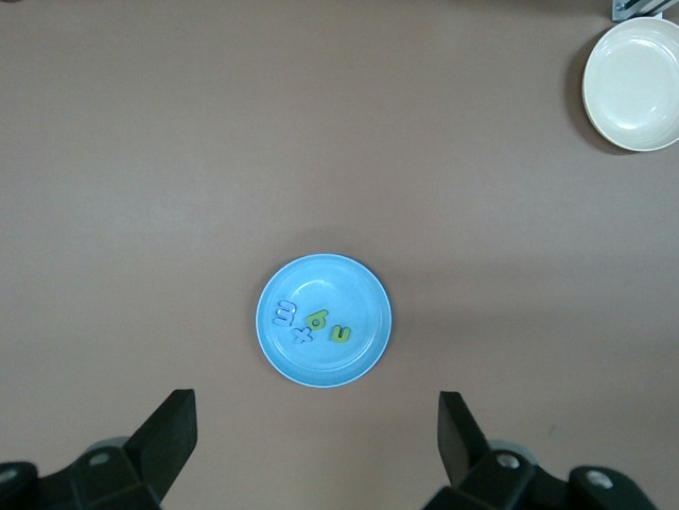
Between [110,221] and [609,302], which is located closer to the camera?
[110,221]

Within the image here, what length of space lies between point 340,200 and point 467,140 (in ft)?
0.716

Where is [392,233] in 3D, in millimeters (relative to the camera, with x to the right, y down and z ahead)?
(75, -40, 633)

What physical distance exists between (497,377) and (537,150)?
0.366 metres

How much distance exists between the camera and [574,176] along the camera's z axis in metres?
0.650

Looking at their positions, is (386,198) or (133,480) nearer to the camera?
(133,480)

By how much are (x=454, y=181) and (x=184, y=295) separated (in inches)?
17.63

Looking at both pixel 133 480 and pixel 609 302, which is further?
pixel 609 302

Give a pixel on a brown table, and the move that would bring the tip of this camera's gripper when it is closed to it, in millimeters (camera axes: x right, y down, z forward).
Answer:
(138, 159), offset (-290, -208, 436)

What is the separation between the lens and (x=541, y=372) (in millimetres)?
663

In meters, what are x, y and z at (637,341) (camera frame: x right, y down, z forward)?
(0.486, 0.135, 0.673)

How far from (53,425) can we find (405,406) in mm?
536

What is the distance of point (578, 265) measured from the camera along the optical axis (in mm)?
658

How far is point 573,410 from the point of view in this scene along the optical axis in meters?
0.671

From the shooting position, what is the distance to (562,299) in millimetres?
659

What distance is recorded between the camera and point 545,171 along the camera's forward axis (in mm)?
646

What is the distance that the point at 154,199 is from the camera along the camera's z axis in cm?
60.5

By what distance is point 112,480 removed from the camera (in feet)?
0.315
